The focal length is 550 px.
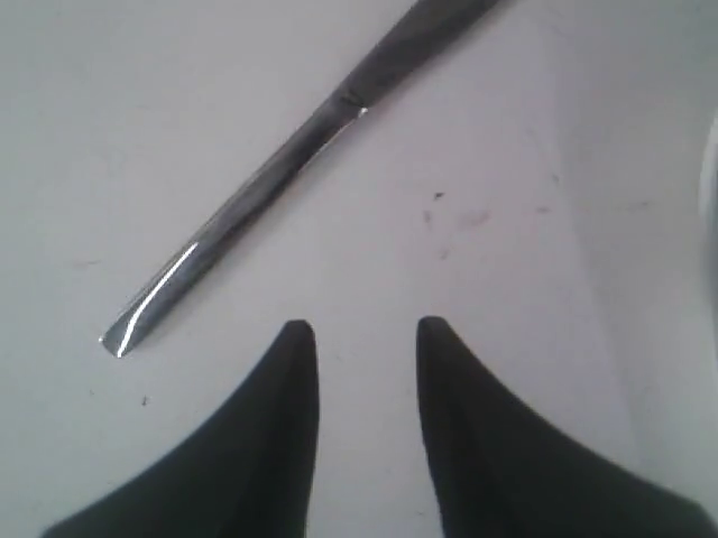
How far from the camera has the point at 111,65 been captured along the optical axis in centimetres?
18.3

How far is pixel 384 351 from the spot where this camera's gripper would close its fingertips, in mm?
68

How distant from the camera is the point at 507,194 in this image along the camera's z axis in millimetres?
183

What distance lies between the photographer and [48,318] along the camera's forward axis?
7.38 inches

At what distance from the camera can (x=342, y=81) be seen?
0.596 ft

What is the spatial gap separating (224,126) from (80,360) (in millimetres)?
93

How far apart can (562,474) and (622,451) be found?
0.148 meters

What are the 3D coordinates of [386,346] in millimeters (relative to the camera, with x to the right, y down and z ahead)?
(10, 35, 187)

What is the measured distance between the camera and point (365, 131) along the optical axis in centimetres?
18.2

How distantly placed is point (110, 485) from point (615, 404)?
17.3 centimetres

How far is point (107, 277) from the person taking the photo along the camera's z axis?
7.33 inches

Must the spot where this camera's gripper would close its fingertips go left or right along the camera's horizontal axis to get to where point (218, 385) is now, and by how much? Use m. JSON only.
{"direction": "left", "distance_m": 0.047}

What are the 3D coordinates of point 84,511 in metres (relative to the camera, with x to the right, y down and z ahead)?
(-0.093, 0.091, 0.191)

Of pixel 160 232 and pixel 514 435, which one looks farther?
pixel 160 232

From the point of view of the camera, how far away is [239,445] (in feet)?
0.275

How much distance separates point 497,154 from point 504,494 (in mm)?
138

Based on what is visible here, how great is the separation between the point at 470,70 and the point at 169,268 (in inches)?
4.69

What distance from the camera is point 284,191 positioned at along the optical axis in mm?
184

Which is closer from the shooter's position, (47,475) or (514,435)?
(514,435)

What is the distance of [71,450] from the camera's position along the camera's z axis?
18.9 cm

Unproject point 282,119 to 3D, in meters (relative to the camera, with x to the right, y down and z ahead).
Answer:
(-0.025, -0.041, 0.182)

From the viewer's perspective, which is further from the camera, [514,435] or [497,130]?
[497,130]

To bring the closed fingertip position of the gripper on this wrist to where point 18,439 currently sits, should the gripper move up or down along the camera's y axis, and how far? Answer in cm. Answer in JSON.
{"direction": "down", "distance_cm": 3.4}

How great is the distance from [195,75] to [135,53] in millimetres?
21

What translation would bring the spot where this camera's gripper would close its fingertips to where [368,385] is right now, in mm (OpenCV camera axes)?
(4, 16, 67)
